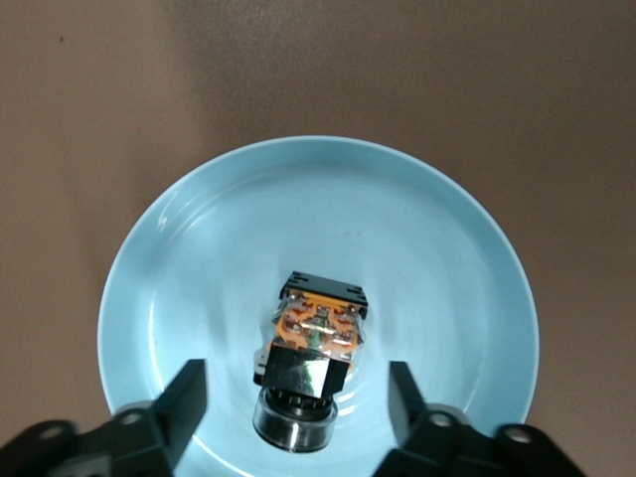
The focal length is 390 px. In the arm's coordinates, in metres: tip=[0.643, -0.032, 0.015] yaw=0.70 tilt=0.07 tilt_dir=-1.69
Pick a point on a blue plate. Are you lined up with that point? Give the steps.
Blue plate: pixel (318, 199)
Spot straight below the gripper: (296, 388)
Offset right in the picture ≈ 0.011 m
Offset up in the picture ≈ 0.080 m
Picture right, in the arm's axes = (cos(yaw), sin(yaw)) = (cos(0.70), sin(0.70)) = (0.765, 0.644)
Picture up, in the arm's axes = (-sin(yaw), cos(yaw)) = (-0.644, 0.765)
Move = offset right × picture right + offset up × picture up = 0.011 × (0.765, 0.644) + 0.080 × (-0.644, 0.765) = (-0.043, 0.068) m
New position = tip + move = (0.643, -0.032) + (-0.043, 0.068) = (0.600, 0.036) m
Length of the move = √((-0.043)² + 0.068²) = 0.080 m
Lined up (within 0.02 m)? 0.080 ≥ 0.02, so no
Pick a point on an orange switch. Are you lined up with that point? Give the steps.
Orange switch: pixel (316, 338)
Spot straight below the gripper: (296, 388)
Offset right in the picture ≈ 0.010 m
Offset up in the picture ≈ 0.027 m
Picture right, in the arm's axes = (cos(yaw), sin(yaw)) = (cos(0.70), sin(0.70)) = (0.765, 0.644)
Picture up, in the arm's axes = (-sin(yaw), cos(yaw)) = (-0.644, 0.765)
Move = offset right × picture right + offset up × picture up = 0.010 × (0.765, 0.644) + 0.027 × (-0.644, 0.765) = (-0.010, 0.027) m
New position = tip + move = (0.643, -0.032) + (-0.010, 0.027) = (0.633, -0.005) m
Length of the move = √((-0.010)² + 0.027²) = 0.029 m
Lined up (within 0.02 m)? 0.029 ≥ 0.02, so no
